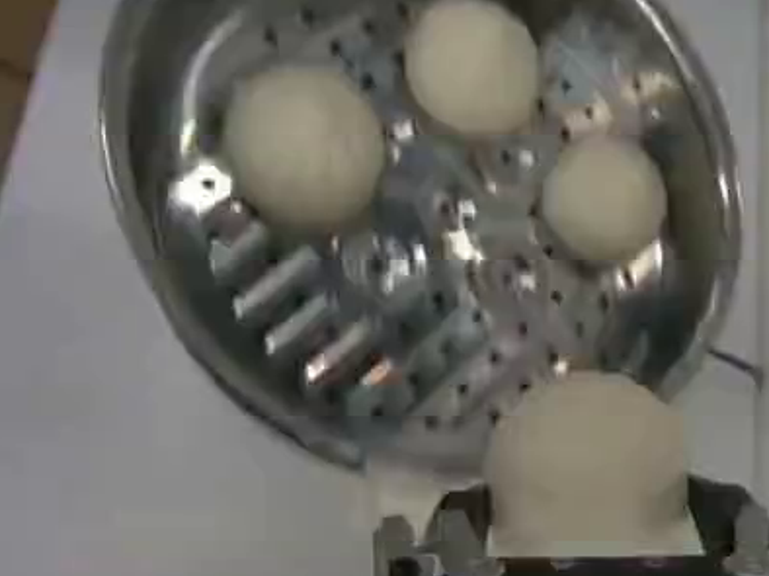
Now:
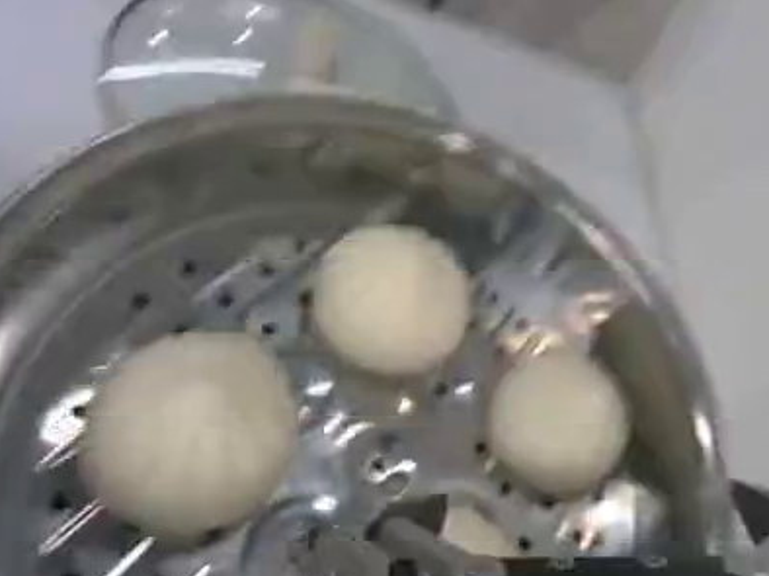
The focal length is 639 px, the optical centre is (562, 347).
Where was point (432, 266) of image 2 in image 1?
[507, 41]
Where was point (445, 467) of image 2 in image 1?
[502, 220]
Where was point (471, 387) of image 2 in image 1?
[533, 158]
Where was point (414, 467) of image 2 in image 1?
[476, 214]
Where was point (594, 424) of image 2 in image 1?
[633, 205]
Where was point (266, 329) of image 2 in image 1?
[367, 80]
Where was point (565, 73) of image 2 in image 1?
out of view
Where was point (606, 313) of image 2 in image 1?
[664, 109]
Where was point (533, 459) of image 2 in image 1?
[575, 228]
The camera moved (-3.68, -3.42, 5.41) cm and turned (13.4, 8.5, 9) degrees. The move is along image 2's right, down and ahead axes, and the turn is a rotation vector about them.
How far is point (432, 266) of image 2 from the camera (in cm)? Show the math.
In image 1: (507, 41)
Lens distortion: small
Corrected for the turn = (507, 41) rotated by (-13.4, -8.5, -9) degrees = (384, 221)
Parallax in x = 384 - 432 = -48 px
Pixels from centre = 384 - 562 = -178 px
Depth = (focal length · move right - pixels from centre · move ahead) / parallax = (639 · (-3.68) - (-178) · 5.41) / (-48) = (-2351.52 - (-962.98)) / (-48) = -1388.54 / (-48) = 28.9 cm
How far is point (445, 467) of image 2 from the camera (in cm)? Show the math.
In image 1: (502, 220)
Lens distortion: small
Corrected for the turn = (502, 220) rotated by (-13.4, -8.5, -9) degrees = (398, 388)
Parallax in y = 388 - 467 = -79 px
Pixels from centre = 388 - 347 = 41 px
Depth = (focal length · move down - pixels from centre · move ahead) / parallax = (639 · (-3.42) - 41 · 5.41) / (-79) = (-2185.38 - 221.81) / (-79) = -2407.19 / (-79) = 30.5 cm
